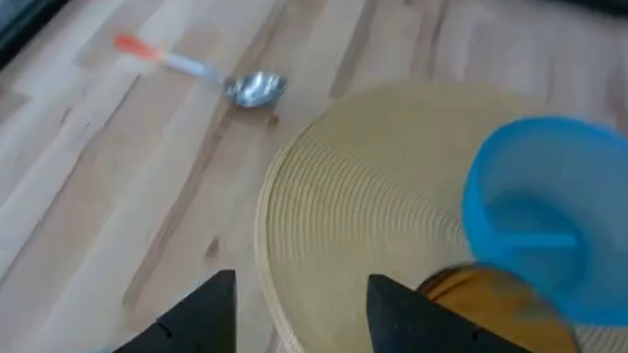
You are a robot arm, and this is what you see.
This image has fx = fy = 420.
Which side of the photo is the blue bowl seen at <569, 195> not on, left or right?
left
In which direction, left or right, would the blue bowl seen at <569, 195> travel across the frame if it were brought toward the middle?
left
